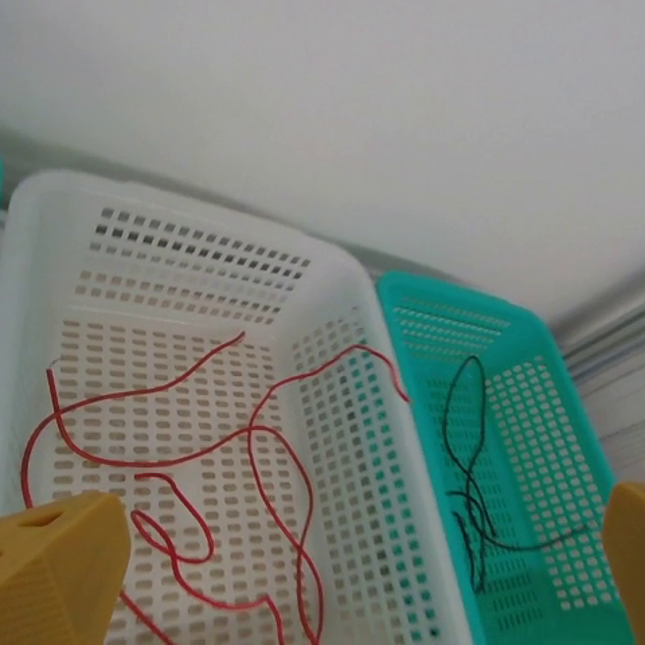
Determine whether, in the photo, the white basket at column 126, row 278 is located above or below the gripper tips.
above
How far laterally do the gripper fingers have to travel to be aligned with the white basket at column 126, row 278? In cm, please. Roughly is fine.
17 cm left
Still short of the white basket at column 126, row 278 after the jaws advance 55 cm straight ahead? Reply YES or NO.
NO
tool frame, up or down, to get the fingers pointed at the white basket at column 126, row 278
down
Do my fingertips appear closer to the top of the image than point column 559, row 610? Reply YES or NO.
YES
